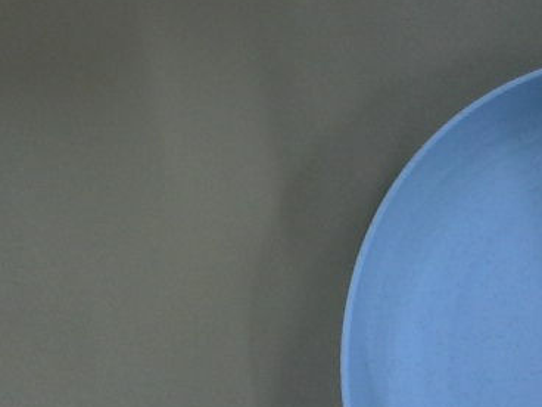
camera to the surface at (56, 283) distance pls
[inches] Answer: 10.3 inches
How far away from the viewer does the surface at (476, 120) sit (inches)? Answer: 10.0 inches
what is distance of the surface at (420, 105) to the camera
[inches] Answer: 10.9 inches
Estimate the distance from the camera to the surface at (158, 189). [inches] Answer: 10.5 inches
How far does the camera sit from the surface at (504, 42) (inches)? Answer: 11.1 inches
Quick one: depth of the surface at (220, 323) (inches)? Answer: 10.4 inches
distance the surface at (158, 189) and the surface at (220, 323)
[inches] Answer: 2.2 inches
